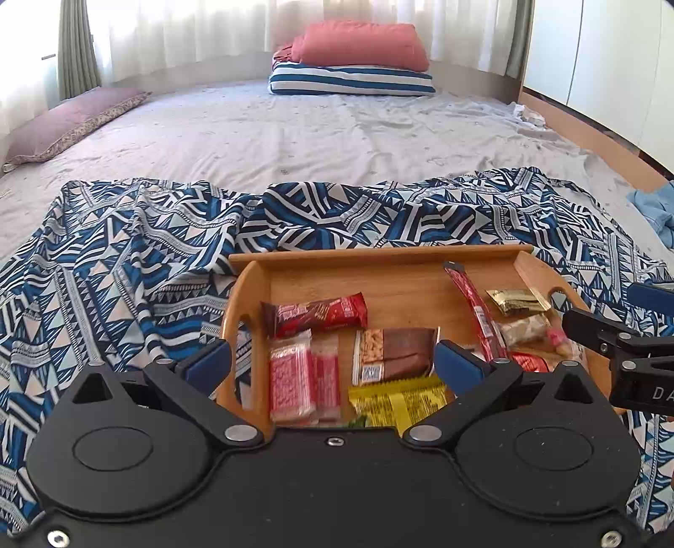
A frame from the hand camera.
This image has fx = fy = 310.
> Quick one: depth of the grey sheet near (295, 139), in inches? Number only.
25.0
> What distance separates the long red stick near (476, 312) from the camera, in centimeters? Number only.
26.0
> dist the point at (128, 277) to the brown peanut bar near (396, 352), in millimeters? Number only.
287
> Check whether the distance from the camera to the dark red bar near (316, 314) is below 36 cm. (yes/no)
yes
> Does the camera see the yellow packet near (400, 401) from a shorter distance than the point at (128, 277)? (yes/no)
yes
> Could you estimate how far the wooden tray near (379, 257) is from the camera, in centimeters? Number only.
32.6
